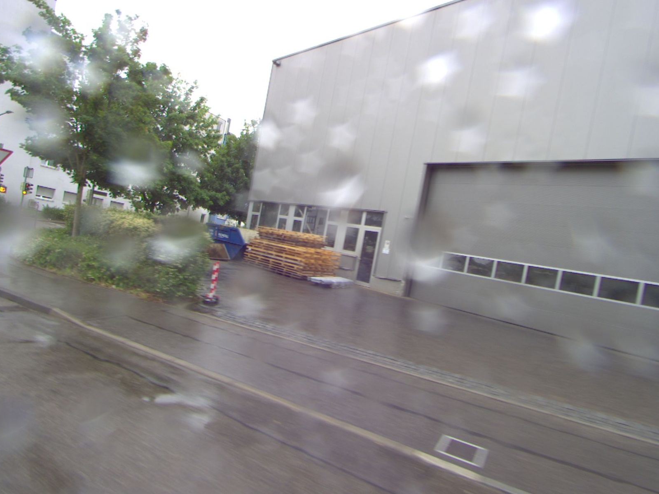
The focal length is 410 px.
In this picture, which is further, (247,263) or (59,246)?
(247,263)

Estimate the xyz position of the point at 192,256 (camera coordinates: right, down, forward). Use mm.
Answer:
(-2837, 182, 8249)

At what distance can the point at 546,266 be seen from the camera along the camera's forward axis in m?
12.9

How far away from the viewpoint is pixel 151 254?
9296 mm

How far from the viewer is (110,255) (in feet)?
32.7

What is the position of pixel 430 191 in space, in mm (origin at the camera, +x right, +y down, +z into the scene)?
(3881, -2055, 15972)

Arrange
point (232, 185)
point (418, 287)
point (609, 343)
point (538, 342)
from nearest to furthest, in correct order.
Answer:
point (538, 342)
point (609, 343)
point (418, 287)
point (232, 185)

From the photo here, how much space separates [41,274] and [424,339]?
9.61m

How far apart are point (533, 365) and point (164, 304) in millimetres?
7120

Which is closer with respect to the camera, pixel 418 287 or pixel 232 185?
pixel 418 287

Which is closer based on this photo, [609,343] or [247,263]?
[609,343]

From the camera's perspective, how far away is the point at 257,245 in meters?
17.8

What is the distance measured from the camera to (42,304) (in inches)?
256

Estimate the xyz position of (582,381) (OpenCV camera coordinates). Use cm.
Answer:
(424, 219, 703)

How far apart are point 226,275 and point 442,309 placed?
7273mm

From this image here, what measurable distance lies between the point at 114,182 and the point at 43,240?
377cm

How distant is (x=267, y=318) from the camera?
26.6ft

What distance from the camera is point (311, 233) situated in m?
20.0

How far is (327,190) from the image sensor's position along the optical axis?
19.3 m

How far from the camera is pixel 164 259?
8.43 m

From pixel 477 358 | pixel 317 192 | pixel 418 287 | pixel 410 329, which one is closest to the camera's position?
pixel 477 358

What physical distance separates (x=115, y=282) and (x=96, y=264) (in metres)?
0.63

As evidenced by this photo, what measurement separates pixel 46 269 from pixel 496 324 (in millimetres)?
12878
